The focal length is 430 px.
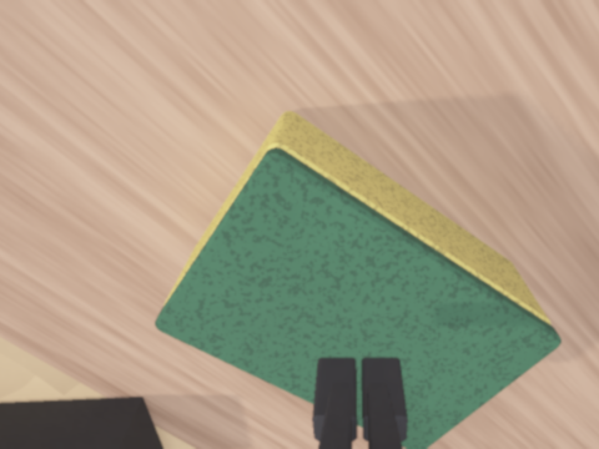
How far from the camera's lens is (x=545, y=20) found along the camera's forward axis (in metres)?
0.114

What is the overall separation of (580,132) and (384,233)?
77mm

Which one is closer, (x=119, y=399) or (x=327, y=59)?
(x=327, y=59)

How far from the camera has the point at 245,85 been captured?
5.09 inches

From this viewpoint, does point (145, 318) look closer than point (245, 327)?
No

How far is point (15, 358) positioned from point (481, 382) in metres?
0.185

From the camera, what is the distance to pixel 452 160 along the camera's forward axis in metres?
0.135

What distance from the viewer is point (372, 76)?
0.410ft

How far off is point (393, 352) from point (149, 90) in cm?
10.5

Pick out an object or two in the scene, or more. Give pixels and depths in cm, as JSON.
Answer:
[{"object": "sponge", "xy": [353, 286], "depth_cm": 11.1}]

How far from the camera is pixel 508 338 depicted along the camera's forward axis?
0.116m

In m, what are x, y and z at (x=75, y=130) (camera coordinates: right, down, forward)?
(-0.069, -0.029, 0.140)

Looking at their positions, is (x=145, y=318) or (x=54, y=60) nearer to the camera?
(x=54, y=60)

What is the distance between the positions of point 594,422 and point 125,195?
0.726ft

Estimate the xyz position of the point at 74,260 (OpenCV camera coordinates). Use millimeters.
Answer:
(-81, 13, 164)

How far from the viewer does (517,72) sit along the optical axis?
0.121 m

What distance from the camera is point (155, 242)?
15.8 centimetres

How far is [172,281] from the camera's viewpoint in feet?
0.544
